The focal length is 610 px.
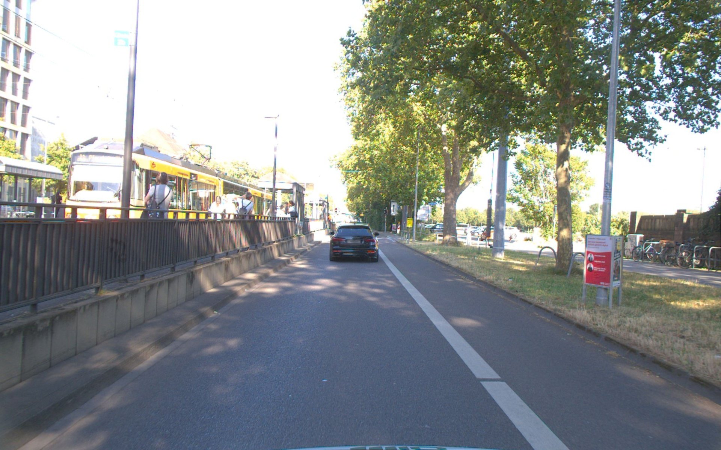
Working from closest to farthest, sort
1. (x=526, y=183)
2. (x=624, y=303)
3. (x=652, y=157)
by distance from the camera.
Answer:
(x=624, y=303) < (x=652, y=157) < (x=526, y=183)

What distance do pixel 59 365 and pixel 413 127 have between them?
115ft

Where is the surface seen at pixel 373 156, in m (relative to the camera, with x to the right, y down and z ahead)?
(0.96, -7.91, 78.19)

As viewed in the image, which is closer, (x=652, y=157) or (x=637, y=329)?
(x=637, y=329)

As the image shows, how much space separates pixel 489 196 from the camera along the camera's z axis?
27.3 meters

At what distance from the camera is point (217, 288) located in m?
11.9

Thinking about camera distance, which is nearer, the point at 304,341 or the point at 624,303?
the point at 304,341

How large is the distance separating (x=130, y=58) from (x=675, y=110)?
685 inches

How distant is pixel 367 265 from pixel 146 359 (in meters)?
14.3

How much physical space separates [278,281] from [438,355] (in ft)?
26.7

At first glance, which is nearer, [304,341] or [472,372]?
[472,372]

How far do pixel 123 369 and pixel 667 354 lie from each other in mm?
5665

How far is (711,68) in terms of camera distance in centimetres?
1877

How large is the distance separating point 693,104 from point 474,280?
345 inches

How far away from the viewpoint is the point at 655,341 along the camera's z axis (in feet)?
23.3

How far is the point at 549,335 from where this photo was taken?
8.41 metres

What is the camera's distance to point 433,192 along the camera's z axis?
6148 centimetres

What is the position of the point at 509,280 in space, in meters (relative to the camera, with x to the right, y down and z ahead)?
(3.36, 1.32, 14.29)

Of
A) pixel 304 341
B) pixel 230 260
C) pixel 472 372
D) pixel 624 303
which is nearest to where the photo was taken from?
pixel 472 372

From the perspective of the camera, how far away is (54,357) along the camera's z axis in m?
5.52

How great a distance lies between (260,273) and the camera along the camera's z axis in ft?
50.5

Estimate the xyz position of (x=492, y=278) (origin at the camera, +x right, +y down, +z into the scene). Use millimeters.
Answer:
(3096, 1339, 14885)

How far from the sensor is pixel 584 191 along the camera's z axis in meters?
61.0
